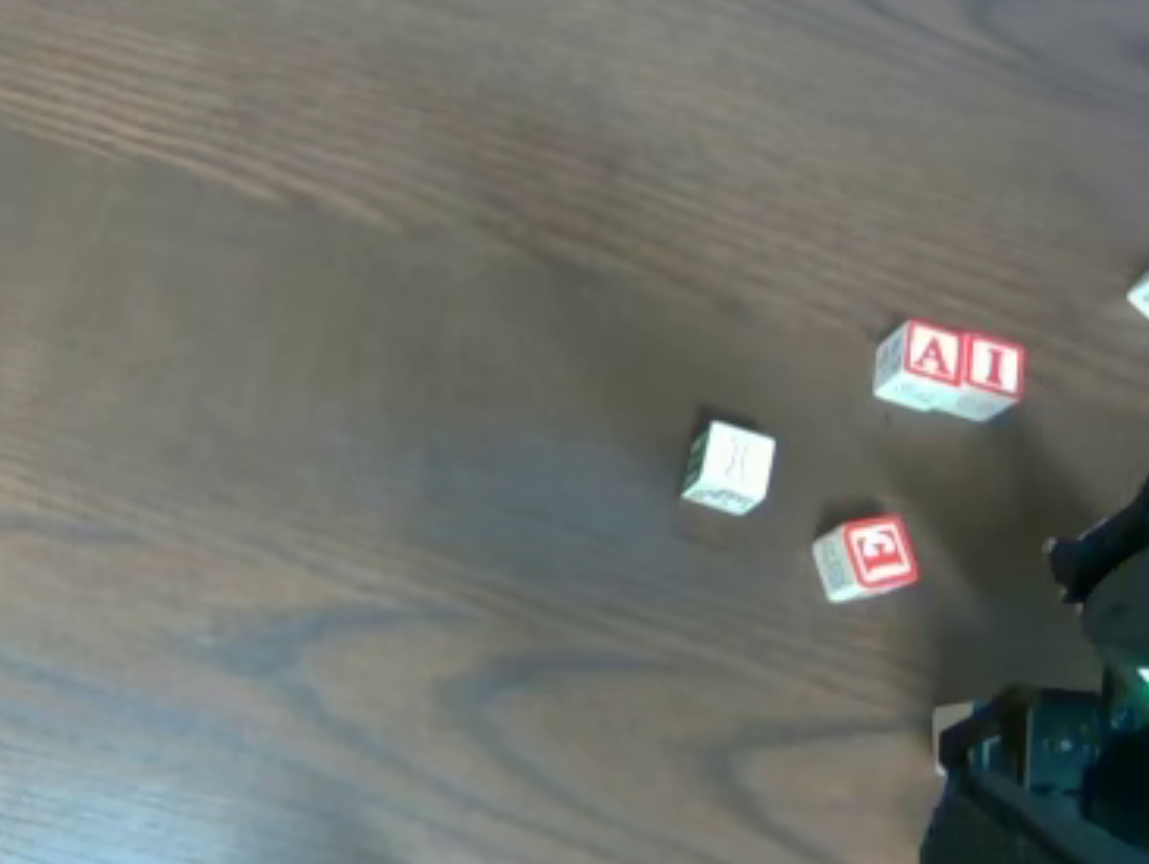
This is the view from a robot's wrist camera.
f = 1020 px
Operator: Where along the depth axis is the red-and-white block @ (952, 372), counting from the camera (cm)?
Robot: 48.2 centimetres
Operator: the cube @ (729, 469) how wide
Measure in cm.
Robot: 3.5 centimetres
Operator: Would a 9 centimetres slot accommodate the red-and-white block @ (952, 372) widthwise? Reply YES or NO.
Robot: YES
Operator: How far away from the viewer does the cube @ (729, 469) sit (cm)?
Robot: 45.4 centimetres
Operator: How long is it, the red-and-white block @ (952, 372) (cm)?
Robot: 6.7 centimetres
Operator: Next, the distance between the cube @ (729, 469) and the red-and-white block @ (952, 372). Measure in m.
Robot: 0.127 metres
